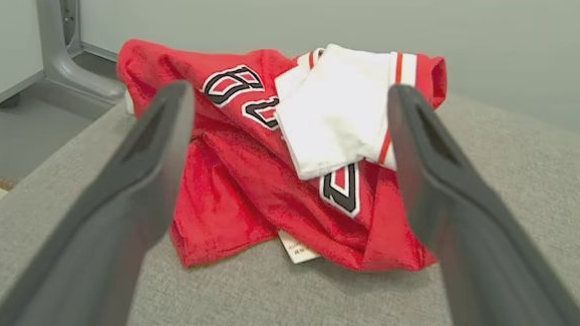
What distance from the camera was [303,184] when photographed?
0.292 m

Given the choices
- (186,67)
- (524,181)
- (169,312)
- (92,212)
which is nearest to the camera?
(92,212)

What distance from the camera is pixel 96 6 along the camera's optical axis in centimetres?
93.0

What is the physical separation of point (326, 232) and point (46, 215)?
6.71 inches

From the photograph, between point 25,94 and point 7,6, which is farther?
point 25,94

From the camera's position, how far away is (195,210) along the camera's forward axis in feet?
1.001

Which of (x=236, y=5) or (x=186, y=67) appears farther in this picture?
(x=236, y=5)

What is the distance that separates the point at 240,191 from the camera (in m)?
0.316

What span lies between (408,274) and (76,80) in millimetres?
762

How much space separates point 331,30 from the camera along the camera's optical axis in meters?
0.804

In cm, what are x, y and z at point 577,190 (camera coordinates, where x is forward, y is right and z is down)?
(39.1, 22.2, 2.0)

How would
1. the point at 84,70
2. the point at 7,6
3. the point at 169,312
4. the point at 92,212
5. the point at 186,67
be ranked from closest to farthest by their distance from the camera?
the point at 92,212 < the point at 169,312 < the point at 186,67 < the point at 7,6 < the point at 84,70

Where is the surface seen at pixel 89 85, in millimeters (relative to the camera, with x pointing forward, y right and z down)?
(872, -364, -139)

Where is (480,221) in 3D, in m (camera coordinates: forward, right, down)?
(0.076, 0.028, 0.008)

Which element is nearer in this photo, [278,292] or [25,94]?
[278,292]

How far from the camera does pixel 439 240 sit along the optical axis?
84 millimetres

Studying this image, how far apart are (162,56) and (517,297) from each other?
11.71 inches

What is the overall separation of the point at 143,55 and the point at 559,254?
1.001ft

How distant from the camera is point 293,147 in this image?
0.279 m

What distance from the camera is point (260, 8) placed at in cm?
82.2

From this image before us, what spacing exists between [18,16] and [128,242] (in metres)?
0.842

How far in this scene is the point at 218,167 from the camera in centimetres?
32.8

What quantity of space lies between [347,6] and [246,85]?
1.669 feet
